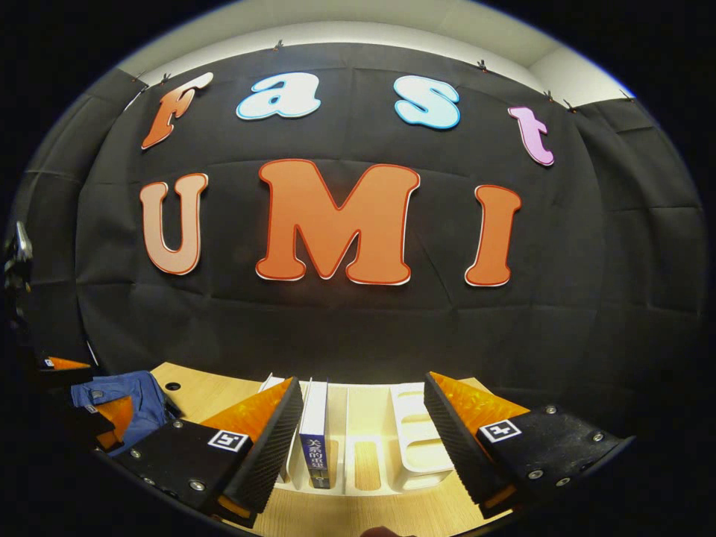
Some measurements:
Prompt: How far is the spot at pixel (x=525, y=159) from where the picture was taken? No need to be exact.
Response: 20in from the camera.

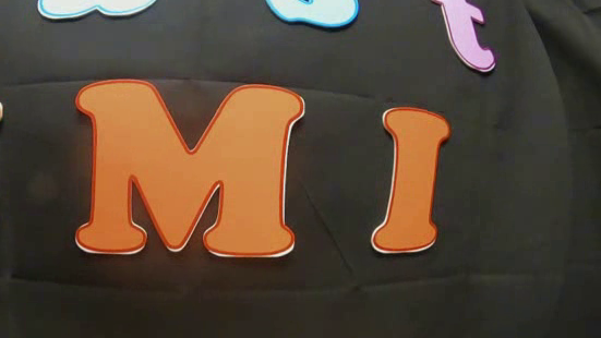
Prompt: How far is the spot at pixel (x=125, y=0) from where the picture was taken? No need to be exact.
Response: 20in from the camera.

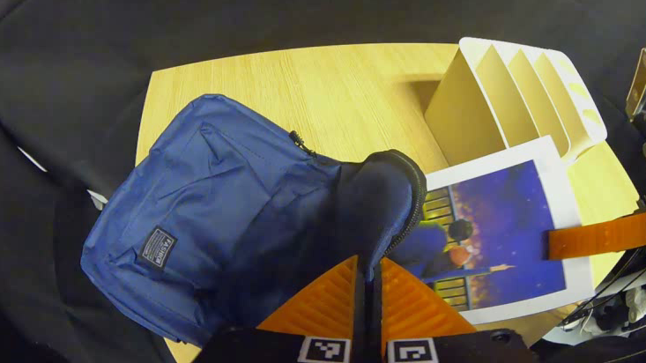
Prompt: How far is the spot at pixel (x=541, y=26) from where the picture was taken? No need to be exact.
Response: 21in from the camera.

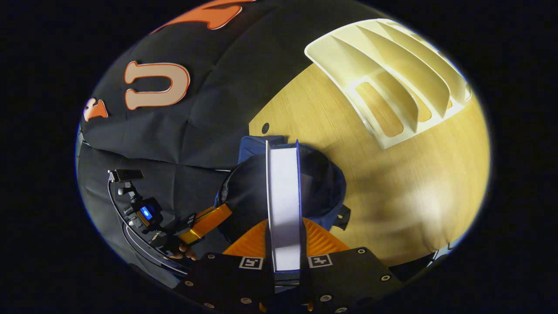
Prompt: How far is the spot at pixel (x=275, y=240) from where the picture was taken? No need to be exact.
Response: 5in from the camera.

